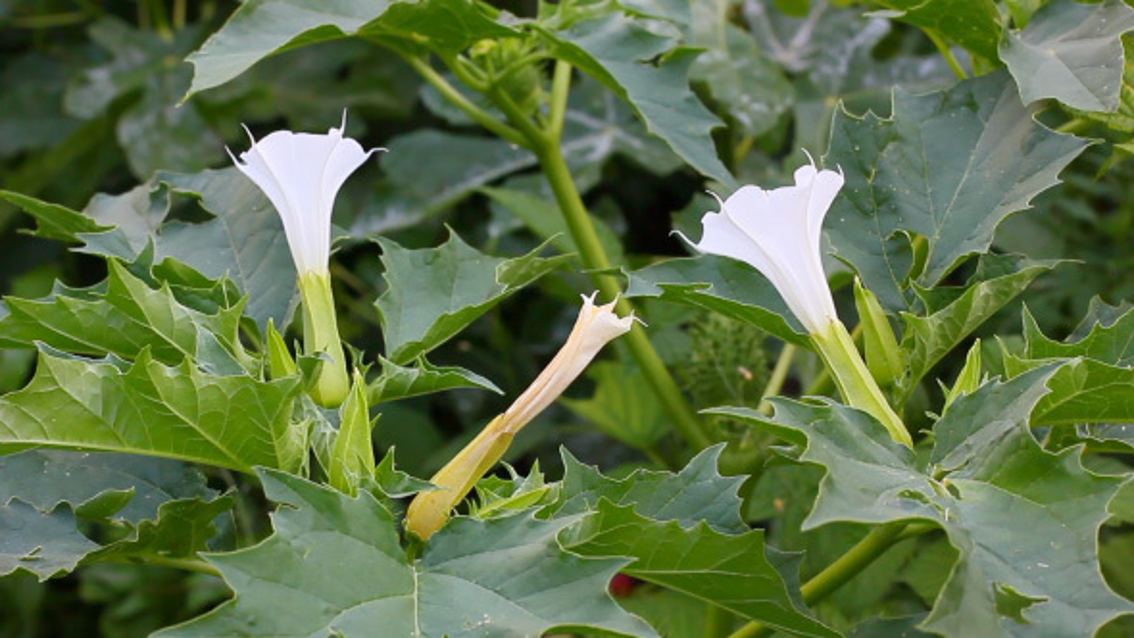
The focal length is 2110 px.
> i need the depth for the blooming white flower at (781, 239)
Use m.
Roughly 0.620 meters.
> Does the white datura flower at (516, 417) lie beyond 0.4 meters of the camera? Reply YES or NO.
YES
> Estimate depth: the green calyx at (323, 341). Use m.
The camera is 0.642 meters from the green calyx at (323, 341).
